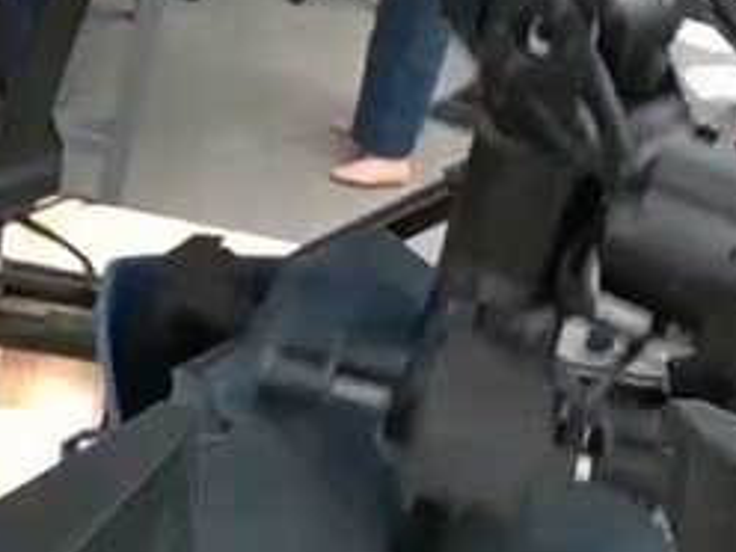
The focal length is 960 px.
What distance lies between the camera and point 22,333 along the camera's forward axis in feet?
2.180

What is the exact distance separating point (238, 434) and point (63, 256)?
0.378 m

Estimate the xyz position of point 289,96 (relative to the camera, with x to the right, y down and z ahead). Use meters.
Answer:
(-0.247, -0.562, 3.016)

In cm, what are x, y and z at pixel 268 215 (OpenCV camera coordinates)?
(-25.1, -15.3, 241.9)

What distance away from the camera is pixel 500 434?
1.230 feet

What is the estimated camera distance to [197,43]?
10.129ft

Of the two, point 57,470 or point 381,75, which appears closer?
point 57,470

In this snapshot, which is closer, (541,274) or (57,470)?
(57,470)

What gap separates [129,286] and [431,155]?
8.311ft

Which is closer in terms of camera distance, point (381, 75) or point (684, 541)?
point (684, 541)

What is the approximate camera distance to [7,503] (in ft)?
0.257

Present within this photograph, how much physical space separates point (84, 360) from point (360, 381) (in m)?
0.336

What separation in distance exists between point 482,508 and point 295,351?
0.106 metres

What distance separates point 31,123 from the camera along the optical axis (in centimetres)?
56.8

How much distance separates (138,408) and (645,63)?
1.010 feet

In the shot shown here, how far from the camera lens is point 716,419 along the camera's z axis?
10.1cm

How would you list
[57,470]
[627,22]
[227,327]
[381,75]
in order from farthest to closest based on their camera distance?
1. [381,75]
2. [227,327]
3. [627,22]
4. [57,470]

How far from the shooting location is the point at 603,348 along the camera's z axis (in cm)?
36.1

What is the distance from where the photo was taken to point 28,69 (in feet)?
1.746

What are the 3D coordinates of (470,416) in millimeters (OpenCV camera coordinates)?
(40, 55, 377)

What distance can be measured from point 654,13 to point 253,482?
24.8cm

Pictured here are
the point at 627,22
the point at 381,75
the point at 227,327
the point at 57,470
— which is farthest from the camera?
the point at 381,75

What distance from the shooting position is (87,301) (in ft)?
2.321
